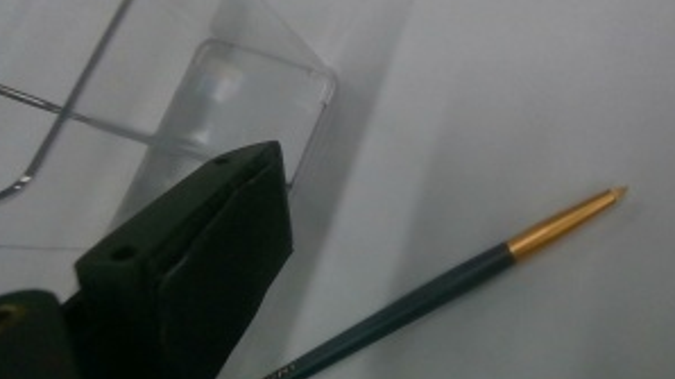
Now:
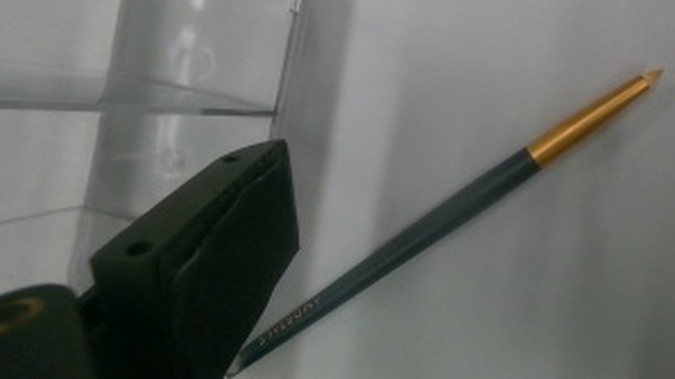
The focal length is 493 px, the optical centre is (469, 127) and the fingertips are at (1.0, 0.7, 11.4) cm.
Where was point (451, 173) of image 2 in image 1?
[437, 258]
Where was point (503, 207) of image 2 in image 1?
[480, 295]
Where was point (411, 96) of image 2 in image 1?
[410, 187]
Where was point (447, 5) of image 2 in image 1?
[452, 113]
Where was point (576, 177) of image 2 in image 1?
[551, 272]
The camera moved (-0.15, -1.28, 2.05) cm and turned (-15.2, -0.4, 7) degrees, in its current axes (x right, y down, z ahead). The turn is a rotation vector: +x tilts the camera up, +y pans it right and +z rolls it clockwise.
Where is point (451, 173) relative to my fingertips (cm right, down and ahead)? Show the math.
In image 1: (437, 258)
Lens distortion: small
Corrected for the turn = (437, 258) rotated by (15.2, 0.4, -7) degrees = (449, 127)
Disparity in y = 127 - 173 = -46 px
Pixels from centre = 127 - 127 = 0 px
Depth = (focal length × move down - pixels from centre × move ahead) / disparity = (493 × (-1.28) - 0 × 2.05) / (-46) = (-631.04 - 0) / (-46) = -631.04 / (-46) = 13.7 cm
Right of the camera = (x - centre x) × depth / focal length = (451 - 469) × 13.7 / 493 = -0.5 cm
Down from the camera = (y - centre y) × depth / focal length = (173 - 127) × 13.7 / 493 = 1.3 cm
Offset = (right, down, depth) - fingertips = (-0.5, 1.3, 13.7) - (1.0, 0.7, 11.4) = (-1.5, 0.6, 2.3) cm
Would the fingertips close on that exact spot? no
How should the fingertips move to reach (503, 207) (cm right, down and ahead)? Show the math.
In image 1: (480, 295)
Lens distortion: small
Corrected for the turn = (480, 295) rotated by (15.2, 0.4, -7) degrees = (494, 156)
Disparity in y = 156 - 207 = -51 px
Pixels from centre = 156 - 127 = 29 px
Depth = (focal length × move down - pixels from centre × move ahead) / disparity = (493 × (-1.28) - 29 × 2.05) / (-51) = (-631.04 - 59.45) / (-51) = -690.49 / (-51) = 13.5 cm
Right of the camera = (x - centre x) × depth / focal length = (503 - 469) × 13.5 / 493 = 0.9 cm
Down from the camera = (y - centre y) × depth / focal length = (207 - 127) × 13.5 / 493 = 2.2 cm
Offset = (right, down, depth) - fingertips = (0.9, 2.2, 13.5) - (1.0, 0.7, 11.4) = (-0.1, 1.5, 2.1) cm
Would the fingertips close on that exact spot? no
